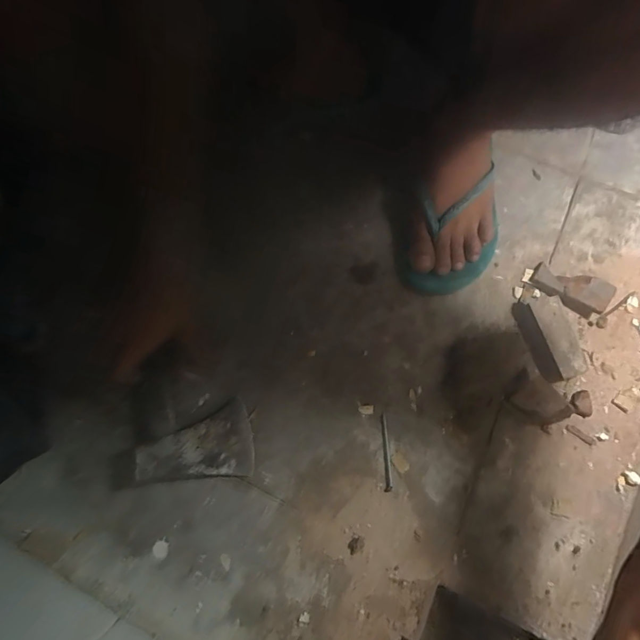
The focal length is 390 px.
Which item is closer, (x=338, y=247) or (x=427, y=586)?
(x=427, y=586)

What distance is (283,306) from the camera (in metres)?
0.438

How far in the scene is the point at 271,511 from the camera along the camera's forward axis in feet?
1.245

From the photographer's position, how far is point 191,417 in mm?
398

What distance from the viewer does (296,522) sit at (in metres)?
0.379

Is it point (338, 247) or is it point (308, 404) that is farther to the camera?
point (338, 247)

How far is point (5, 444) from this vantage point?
329 millimetres

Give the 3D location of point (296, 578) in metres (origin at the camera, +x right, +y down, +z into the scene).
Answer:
(-0.022, 0.245, 0.366)

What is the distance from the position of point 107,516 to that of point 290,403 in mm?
205

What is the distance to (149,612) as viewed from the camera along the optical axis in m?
0.357

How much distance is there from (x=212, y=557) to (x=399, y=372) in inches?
10.24

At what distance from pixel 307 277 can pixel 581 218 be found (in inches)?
13.74

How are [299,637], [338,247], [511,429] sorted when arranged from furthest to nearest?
1. [338,247]
2. [511,429]
3. [299,637]

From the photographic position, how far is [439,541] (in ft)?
1.226

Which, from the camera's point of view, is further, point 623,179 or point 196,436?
point 623,179

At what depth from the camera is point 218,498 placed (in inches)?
15.00

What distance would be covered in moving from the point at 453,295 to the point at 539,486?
0.216m

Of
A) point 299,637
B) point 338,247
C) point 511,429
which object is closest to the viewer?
point 299,637

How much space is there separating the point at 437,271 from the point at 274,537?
1.066ft

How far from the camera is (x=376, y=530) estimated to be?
1.236 feet

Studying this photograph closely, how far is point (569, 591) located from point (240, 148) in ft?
1.830

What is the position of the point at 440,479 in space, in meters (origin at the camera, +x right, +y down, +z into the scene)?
(0.122, 0.161, 0.391)

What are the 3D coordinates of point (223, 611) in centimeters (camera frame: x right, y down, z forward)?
(-8.9, 26.8, 35.5)
